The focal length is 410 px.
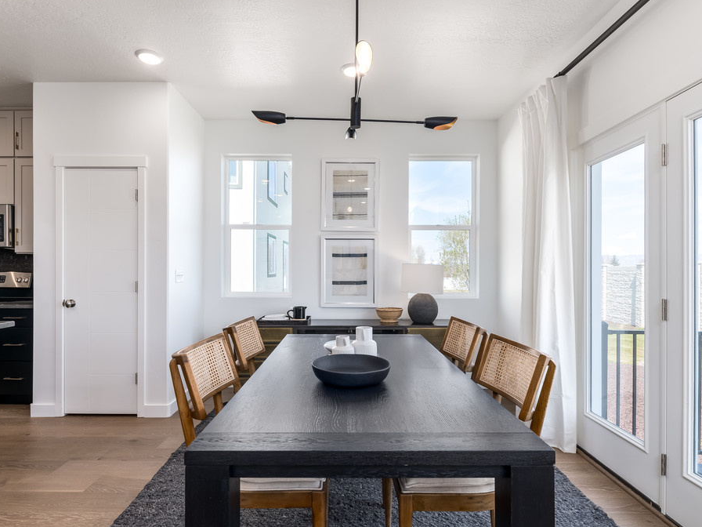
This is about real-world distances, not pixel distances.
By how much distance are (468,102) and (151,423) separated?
12.5 ft

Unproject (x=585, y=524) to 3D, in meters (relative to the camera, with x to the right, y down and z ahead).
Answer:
(1.11, 1.23, 1.92)

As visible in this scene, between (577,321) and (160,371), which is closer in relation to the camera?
(577,321)

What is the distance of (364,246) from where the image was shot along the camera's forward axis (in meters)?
4.21

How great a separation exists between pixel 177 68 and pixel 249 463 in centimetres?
306

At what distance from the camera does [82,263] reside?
11.1ft

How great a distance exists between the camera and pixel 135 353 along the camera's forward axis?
338 cm

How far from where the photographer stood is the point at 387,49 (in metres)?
2.78

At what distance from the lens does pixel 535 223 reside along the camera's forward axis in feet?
10.0

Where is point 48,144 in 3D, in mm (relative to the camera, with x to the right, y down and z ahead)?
(-2476, -972, 3375)

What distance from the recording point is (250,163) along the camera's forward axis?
14.2ft

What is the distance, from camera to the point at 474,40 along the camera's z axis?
2658 mm

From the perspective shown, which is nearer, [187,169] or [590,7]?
[590,7]

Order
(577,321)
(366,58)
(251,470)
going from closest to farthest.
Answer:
1. (251,470)
2. (366,58)
3. (577,321)

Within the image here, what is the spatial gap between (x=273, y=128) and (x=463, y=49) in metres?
2.13

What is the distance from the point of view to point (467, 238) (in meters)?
4.29

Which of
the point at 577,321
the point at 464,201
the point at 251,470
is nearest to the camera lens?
the point at 251,470

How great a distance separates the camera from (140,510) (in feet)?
6.70

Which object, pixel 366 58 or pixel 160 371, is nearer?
pixel 366 58

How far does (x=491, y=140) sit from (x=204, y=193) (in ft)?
9.83

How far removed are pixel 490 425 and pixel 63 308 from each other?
3.52 m

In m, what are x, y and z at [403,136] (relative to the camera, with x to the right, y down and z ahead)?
(0.55, -1.31, 4.20)

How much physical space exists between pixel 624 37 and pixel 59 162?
411cm
